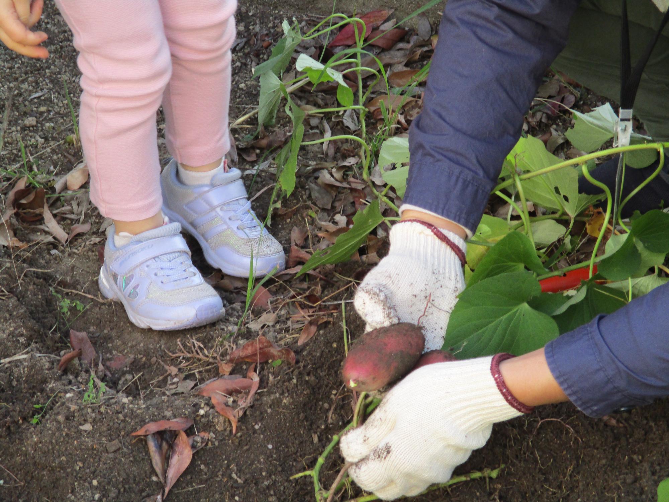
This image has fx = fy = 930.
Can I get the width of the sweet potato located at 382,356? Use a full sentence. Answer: Measured across, the sweet potato located at 382,356 comes to 2.3 inches.
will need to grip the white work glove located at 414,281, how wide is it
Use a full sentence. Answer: Edge to edge, the white work glove located at 414,281 spans 3.7 inches.
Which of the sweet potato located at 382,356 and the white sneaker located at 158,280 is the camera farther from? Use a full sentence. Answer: Looking at the sweet potato located at 382,356 and the white sneaker located at 158,280, the one further back is the white sneaker.
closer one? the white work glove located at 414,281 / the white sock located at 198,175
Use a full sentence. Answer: Between the white work glove located at 414,281 and the white sock located at 198,175, the lens is nearest to the white work glove.
